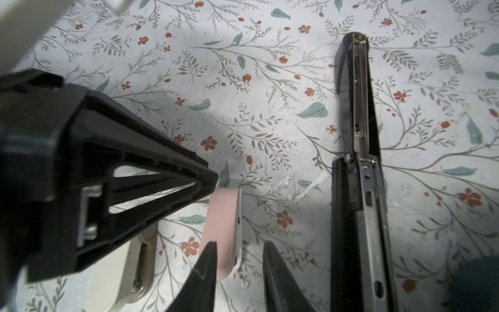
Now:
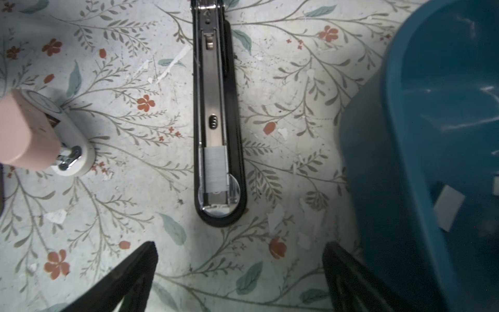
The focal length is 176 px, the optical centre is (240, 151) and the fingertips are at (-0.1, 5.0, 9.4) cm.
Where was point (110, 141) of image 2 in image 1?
[249, 248]
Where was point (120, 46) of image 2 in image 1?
[264, 157]
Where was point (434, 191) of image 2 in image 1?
out of view
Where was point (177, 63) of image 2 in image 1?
[314, 187]
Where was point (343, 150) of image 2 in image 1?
out of view
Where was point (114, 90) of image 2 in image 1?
[256, 197]
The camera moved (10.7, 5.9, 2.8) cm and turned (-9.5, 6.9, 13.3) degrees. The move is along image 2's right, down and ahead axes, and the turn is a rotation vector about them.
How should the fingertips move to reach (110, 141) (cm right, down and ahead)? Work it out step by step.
Same point in image 1: (249, 248)
Lens distortion: small
Without the rotation = (249, 248) rotated by (9.5, -6.9, -13.3) degrees = (245, 211)
Shift in x = 245 - 110 = 135 px
Pixels from centre = 245 - 240 = 5 px
Depth = (focal length * move right - pixels from centre * move ahead) / shift = (176 * 10.7 - 5 * 2.8) / 135 = (1883.2 - 14) / 135 = 1869.2 / 135 = 13.8 cm
Right of the camera = (x - centre x) * depth / focal length = (110 - 240) * 13.8 / 176 = -10.2 cm
Down from the camera = (y - centre y) * depth / focal length = (141 - 151) * 13.8 / 176 = -0.8 cm
From the fingertips = (right, down, depth) - fingertips = (-10.2, -0.8, 13.8) - (-0.1, 5.0, 9.4) = (-10.1, -5.8, 4.4) cm
Between the fingers? no
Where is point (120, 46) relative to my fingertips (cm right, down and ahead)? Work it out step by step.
Same point in image 1: (264, 157)
Lens distortion: small
Without the rotation = (264, 157) rotated by (9.5, -6.9, -13.3) degrees = (240, 125)
Shift in x = 240 - 120 = 120 px
Pixels from centre = 240 - 240 = 0 px
Depth = (focal length * move right - pixels from centre * move ahead) / shift = (176 * 10.7 - 0 * 2.8) / 120 = (1883.2 - 0) / 120 = 1883.2 / 120 = 15.7 cm
Right of the camera ≈ -10.7 cm
Down from the camera ≈ -8.8 cm
From the fingertips = (right, down, depth) - fingertips = (-10.7, -8.8, 15.7) - (-0.1, 5.0, 9.4) = (-10.6, -13.8, 6.3) cm
Between the fingers? no
